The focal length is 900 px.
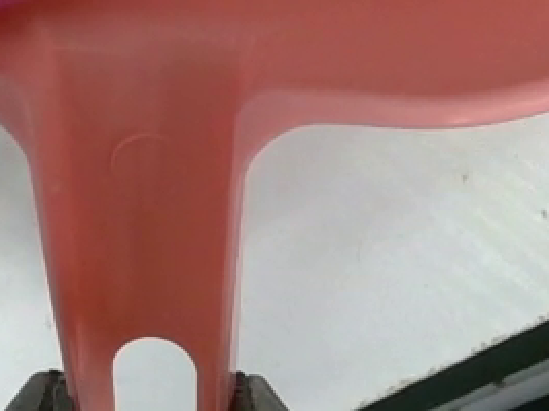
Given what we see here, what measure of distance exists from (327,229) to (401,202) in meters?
0.01

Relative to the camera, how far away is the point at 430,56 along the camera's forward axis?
0.11 meters

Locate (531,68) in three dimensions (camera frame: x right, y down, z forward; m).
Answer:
(0.028, -0.015, 0.104)

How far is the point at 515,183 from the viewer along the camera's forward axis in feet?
0.49

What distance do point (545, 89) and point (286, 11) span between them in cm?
3.1

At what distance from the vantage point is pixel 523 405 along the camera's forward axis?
0.20m

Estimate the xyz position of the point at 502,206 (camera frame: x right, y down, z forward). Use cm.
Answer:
(3.8, 0.1, 15.3)

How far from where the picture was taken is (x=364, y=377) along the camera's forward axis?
188mm

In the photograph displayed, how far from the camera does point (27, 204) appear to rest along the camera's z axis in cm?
16.2

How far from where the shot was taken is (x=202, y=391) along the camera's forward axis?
12.8cm

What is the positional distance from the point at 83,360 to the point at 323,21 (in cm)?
5.5

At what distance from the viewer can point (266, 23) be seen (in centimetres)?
11.0

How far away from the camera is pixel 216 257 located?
0.12 metres

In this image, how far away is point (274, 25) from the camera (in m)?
0.11

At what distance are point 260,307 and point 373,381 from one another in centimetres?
3.2

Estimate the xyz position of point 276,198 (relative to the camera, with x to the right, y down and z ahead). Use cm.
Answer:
(0.1, -0.1, 15.6)
